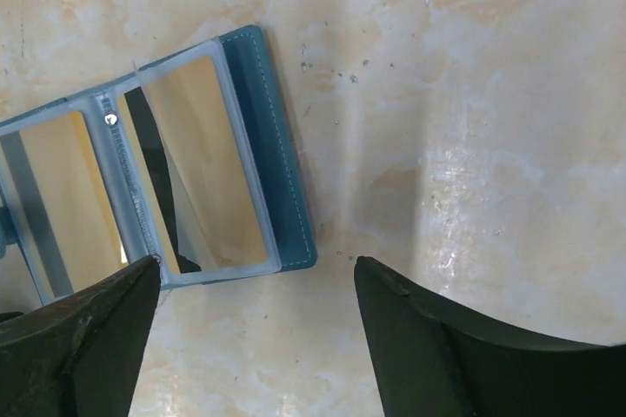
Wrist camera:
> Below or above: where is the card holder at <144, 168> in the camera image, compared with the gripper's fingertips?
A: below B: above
B: above
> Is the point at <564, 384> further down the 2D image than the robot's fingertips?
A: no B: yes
B: yes
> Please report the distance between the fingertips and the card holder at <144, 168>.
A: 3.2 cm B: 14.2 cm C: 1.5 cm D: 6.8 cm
D: 6.8 cm
